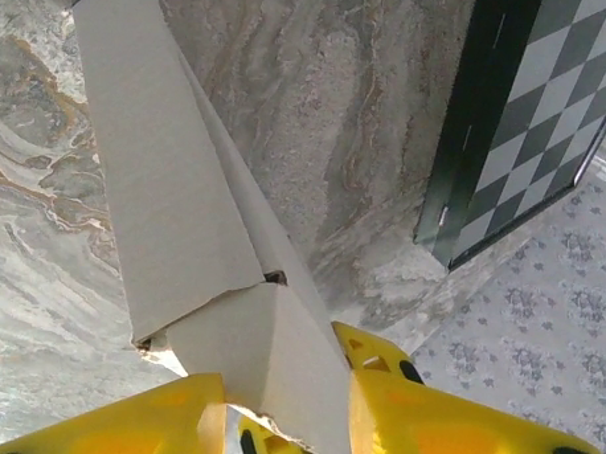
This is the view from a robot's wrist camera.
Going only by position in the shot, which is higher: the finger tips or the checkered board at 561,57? In the shot, the checkered board at 561,57 appears higher than the finger tips.
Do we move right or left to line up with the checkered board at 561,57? right
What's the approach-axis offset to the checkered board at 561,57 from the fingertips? About 10.3 inches, forward only.
